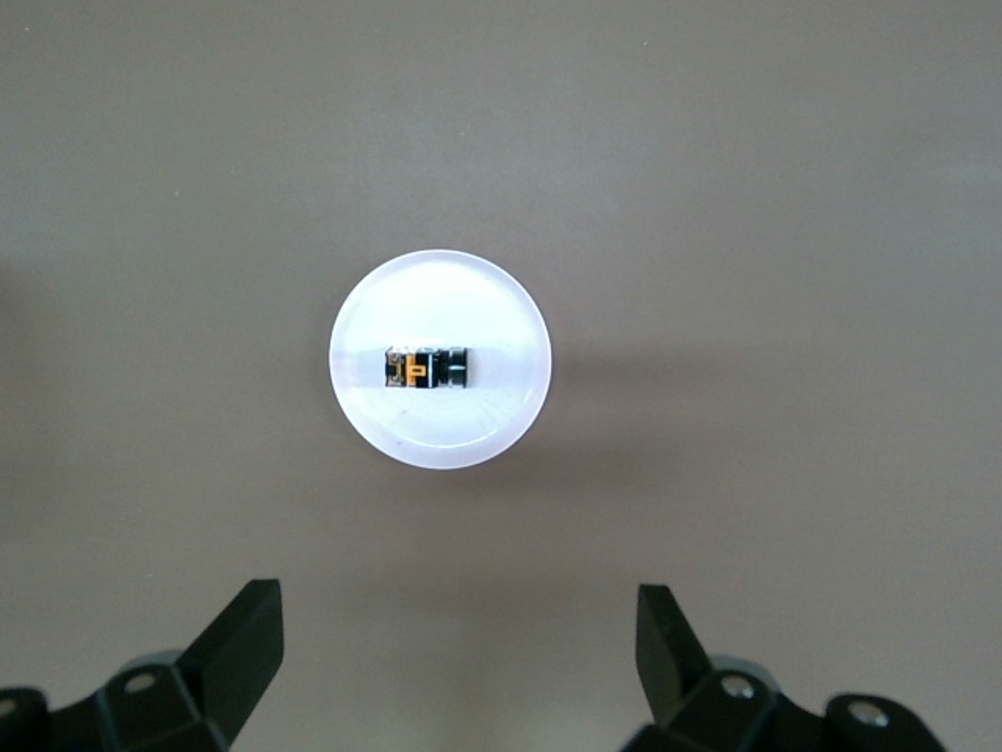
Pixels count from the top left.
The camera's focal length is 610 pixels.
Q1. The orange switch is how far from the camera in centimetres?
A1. About 48.8 cm

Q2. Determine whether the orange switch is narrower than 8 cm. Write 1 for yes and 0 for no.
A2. 1

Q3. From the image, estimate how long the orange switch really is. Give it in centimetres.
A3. About 6.7 cm

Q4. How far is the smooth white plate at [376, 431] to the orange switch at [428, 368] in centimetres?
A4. About 8.3 cm

